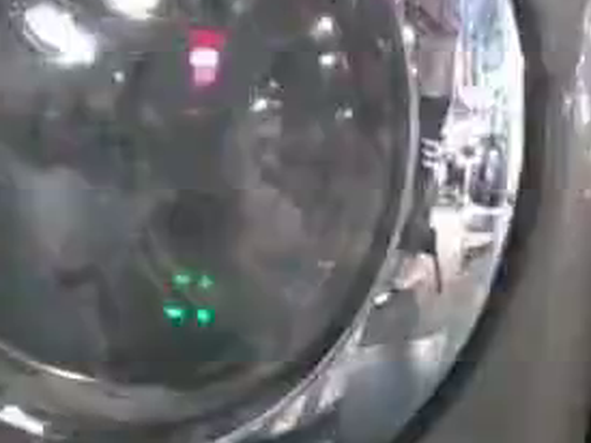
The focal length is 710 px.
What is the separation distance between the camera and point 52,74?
0.565 m

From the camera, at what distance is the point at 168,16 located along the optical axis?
539 mm

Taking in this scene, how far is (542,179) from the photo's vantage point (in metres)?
0.470

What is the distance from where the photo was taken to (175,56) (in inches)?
21.26
